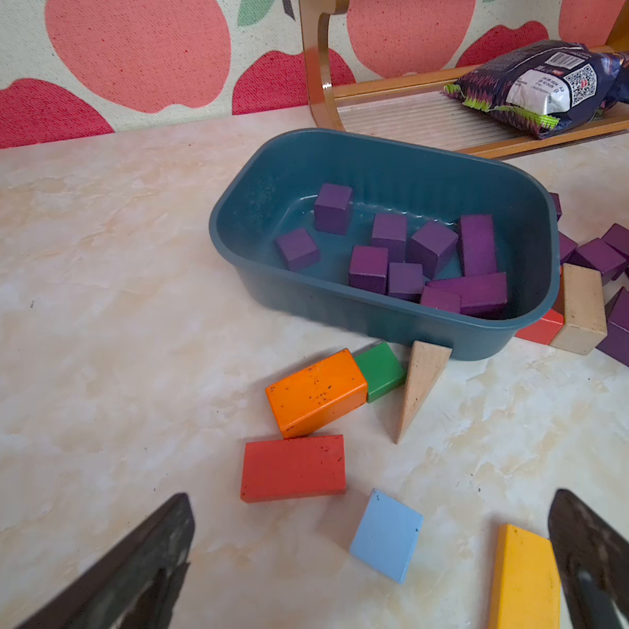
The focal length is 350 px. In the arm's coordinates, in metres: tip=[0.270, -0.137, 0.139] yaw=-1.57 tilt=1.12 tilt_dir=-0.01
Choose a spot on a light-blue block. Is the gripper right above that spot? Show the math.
Light-blue block: pixel (385, 540)
Spot straight below the gripper: (361, 544)
Gap right in the image ≈ 0.011 m
Gap up in the image ≈ 0.002 m
Image right, in the arm's axes = (cos(yaw), sin(yaw)) = (cos(-1.57), sin(-1.57)) = (0.001, -1.000)
Image up, in the arm's axes = (-sin(yaw), cos(yaw)) = (1.000, 0.001)
Move = gap right * image right + gap up * image up = 0.011 * (0.001, -1.000) + 0.002 * (1.000, 0.001) = (0.002, -0.011) m
Goal = tip + move = (0.270, -0.137) + (0.002, -0.011) = (0.272, -0.148) m
Distance to move = sqrt(0.002^2 + (-0.011)^2) = 0.011 m
Lined up (within 0.02 m)? 0.011 < 0.02, so yes
